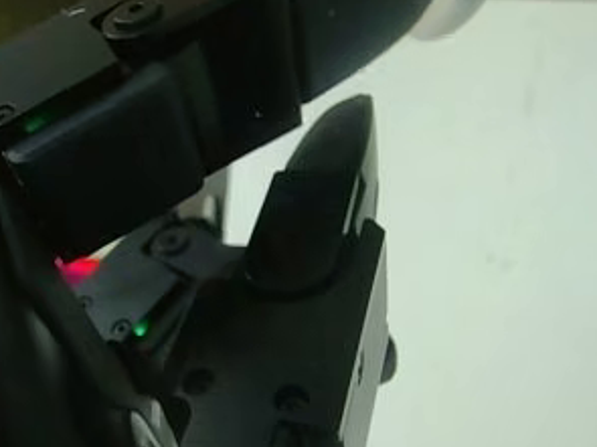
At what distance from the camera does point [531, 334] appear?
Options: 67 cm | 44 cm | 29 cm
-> 29 cm
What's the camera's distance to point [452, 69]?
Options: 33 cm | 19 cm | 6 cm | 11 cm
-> 33 cm
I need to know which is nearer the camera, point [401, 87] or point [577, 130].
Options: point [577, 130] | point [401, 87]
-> point [577, 130]
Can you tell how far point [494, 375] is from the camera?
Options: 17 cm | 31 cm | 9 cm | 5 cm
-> 31 cm
